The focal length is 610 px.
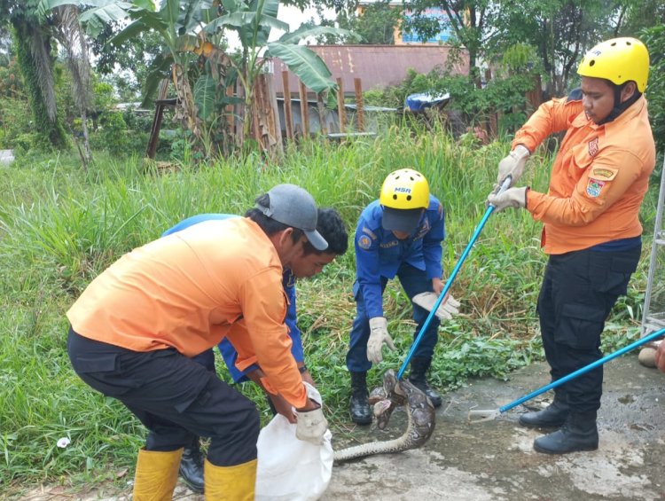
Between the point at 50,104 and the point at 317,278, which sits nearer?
the point at 317,278

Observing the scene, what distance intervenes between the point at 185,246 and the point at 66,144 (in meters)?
16.9

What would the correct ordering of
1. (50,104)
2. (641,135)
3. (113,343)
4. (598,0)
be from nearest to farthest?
1. (113,343)
2. (641,135)
3. (598,0)
4. (50,104)

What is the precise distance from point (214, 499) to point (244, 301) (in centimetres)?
81

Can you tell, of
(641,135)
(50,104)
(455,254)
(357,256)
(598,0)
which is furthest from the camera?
(50,104)

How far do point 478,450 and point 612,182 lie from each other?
156 centimetres

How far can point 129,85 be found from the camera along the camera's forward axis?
79.9 ft

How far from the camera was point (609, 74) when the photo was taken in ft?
9.23

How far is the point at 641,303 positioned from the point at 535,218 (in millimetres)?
2420

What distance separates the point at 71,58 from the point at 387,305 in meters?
8.31

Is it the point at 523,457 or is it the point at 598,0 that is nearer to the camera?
the point at 523,457

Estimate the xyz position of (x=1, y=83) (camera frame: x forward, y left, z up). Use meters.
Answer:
(25.92, 14.04, 7.07)

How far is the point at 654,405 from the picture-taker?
148 inches

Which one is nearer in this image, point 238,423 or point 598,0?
point 238,423

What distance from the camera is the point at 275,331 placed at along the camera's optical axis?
223 centimetres

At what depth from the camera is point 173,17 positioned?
7.99 m

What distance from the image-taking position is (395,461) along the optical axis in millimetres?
3217

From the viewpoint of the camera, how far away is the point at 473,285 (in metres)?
4.88

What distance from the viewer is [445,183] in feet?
20.2

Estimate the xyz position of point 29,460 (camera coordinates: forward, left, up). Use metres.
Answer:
(3.24, 1.60, -1.11)

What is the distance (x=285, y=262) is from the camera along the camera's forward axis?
2475 millimetres

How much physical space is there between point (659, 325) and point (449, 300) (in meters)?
1.69

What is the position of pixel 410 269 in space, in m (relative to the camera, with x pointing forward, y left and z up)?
(3.66, -0.46, -0.11)
